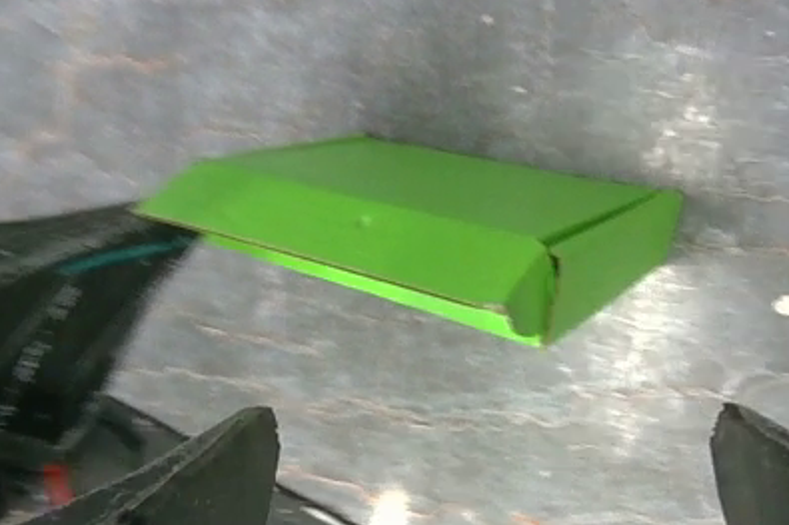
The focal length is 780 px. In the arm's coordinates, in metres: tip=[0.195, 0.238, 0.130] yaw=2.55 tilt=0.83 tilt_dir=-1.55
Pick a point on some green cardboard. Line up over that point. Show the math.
Green cardboard: pixel (514, 250)
Where the gripper would land: (694, 312)
Offset right in the picture ~ -0.015 m
Offset up in the picture ~ 0.028 m
Picture right, in the arm's axes = (cos(yaw), sin(yaw)) = (cos(2.55), sin(2.55)) = (-0.830, 0.558)
Picture up, in the arm's axes = (-sin(yaw), cos(yaw)) = (-0.558, -0.830)
Move = offset right * picture right + offset up * picture up = -0.015 * (-0.830, 0.558) + 0.028 * (-0.558, -0.830) = (-0.003, -0.032) m
Target = tip + move = (0.195, 0.238) + (-0.003, -0.032) = (0.192, 0.206) m
Distance to move = sqrt((-0.003)**2 + (-0.032)**2) = 0.032 m
Lined up before moving (within 0.02 m)? 0.032 >= 0.02, so no
